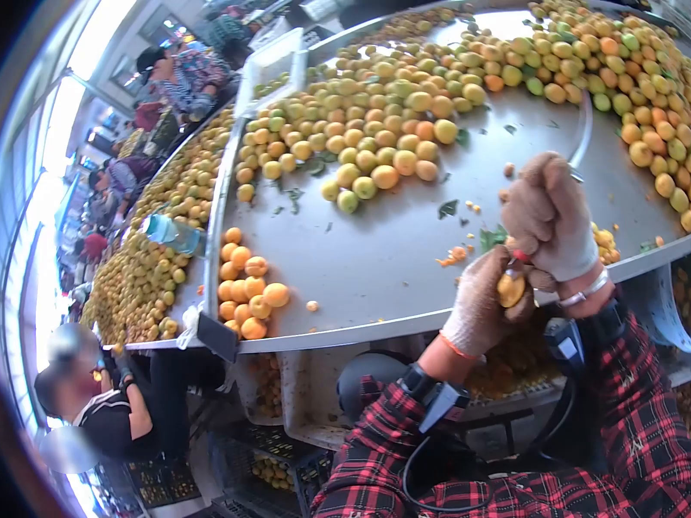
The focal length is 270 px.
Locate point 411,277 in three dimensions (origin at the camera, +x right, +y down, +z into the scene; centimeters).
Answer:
(11.2, 3.2, 44.3)

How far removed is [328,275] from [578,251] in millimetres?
439

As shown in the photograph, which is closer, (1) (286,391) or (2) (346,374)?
(2) (346,374)

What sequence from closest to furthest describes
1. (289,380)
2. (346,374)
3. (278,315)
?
1. (346,374)
2. (278,315)
3. (289,380)

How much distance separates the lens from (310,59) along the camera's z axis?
0.93 metres

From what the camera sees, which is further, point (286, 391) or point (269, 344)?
point (286, 391)

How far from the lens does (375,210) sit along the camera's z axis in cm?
52.6

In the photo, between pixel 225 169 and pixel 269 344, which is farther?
pixel 225 169

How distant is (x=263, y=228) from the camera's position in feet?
2.21

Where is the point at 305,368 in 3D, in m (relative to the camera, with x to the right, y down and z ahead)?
(-0.170, 0.425, 0.983)

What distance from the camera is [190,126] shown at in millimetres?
1186

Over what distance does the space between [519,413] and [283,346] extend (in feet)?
2.28

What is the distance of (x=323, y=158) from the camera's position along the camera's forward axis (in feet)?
2.08

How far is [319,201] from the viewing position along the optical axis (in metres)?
0.59

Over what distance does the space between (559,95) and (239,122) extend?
40.30 inches

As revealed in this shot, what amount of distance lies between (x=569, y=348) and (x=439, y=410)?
0.15 metres

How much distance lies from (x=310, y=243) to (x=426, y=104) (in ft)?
1.28

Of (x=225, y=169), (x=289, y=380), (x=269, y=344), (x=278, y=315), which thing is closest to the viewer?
(x=269, y=344)

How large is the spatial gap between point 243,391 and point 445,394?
108.7 cm

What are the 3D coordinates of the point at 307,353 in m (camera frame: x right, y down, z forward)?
(-0.159, 0.370, 1.004)

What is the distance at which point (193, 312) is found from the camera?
63.6cm

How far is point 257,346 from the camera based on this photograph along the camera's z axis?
52.4 cm

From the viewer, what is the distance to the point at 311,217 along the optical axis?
23.52 inches
